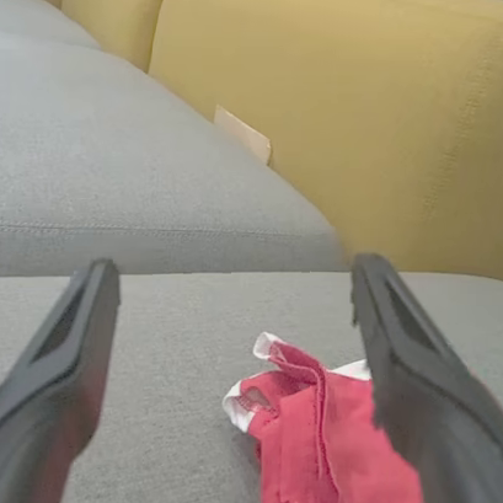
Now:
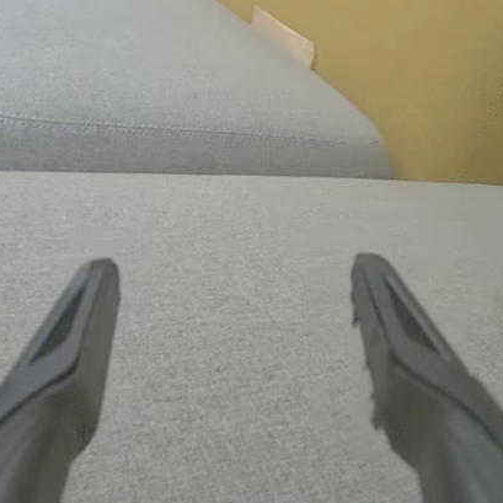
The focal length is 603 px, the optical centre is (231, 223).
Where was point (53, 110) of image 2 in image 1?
[18, 215]
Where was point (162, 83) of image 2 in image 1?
[122, 185]
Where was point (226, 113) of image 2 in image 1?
[182, 212]
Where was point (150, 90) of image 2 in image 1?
[110, 193]
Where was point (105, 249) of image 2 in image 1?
hidden
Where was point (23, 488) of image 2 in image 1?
on the gripper
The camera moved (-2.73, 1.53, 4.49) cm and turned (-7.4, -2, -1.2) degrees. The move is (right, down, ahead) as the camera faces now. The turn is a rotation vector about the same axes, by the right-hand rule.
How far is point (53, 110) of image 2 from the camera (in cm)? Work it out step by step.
Match in image 1: (18, 215)
Lens distortion: small
Corrected for the turn = (18, 215) rotated by (7.4, 2, 1.2) degrees = (40, 133)
Disparity in y = 133 − 110 = 23 px
Pixels from centre = 133 − 223 = -90 px
Depth = (focal length × move down − pixels from centre × move ahead) / disparity = (603 × 1.53 − (-90) × 4.49) / 23 = (922.59 − (-404.1)) / 23 = 1326.69 / 23 = 57.7 cm
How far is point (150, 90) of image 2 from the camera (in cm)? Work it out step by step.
Match in image 1: (110, 193)
Lens distortion: small
Corrected for the turn = (110, 193) rotated by (7.4, 2, 1.2) degrees = (132, 112)
Disparity in y = 112 − 90 = 22 px
Pixels from centre = 112 − 223 = -111 px
Depth = (focal length × move down − pixels from centre × move ahead) / disparity = (603 × 1.53 − (-111) × 4.49) / 22 = (922.59 − (-498.39)) / 22 = 1420.98 / 22 = 64.6 cm
